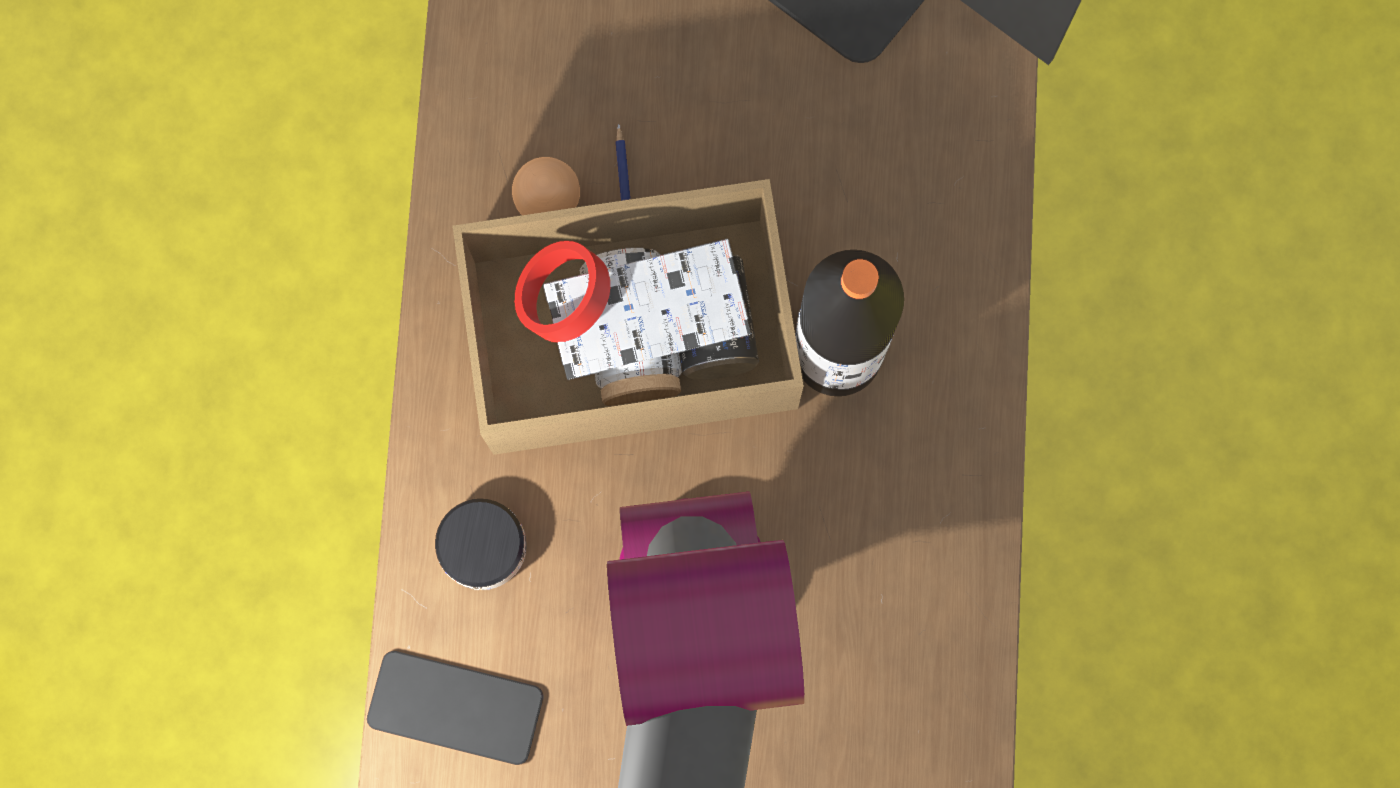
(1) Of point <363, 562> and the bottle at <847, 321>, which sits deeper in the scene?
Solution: Point <363, 562>.
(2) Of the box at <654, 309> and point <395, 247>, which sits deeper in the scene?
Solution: Point <395, 247>.
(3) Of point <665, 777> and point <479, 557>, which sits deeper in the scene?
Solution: Point <479, 557>.
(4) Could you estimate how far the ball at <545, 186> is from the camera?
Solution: Approx. 202 centimetres.
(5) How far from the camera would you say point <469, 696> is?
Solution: Approx. 199 centimetres.
